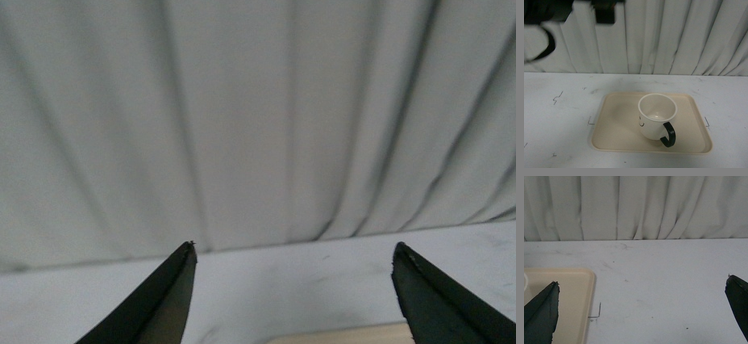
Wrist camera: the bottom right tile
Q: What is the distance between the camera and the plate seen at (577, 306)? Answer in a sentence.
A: The distance between the camera and the plate seen at (577, 306) comes out to 16.7 inches.
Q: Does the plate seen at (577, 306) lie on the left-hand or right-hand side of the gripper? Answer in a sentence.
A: In this image, the plate seen at (577, 306) sits on the gripper's left.
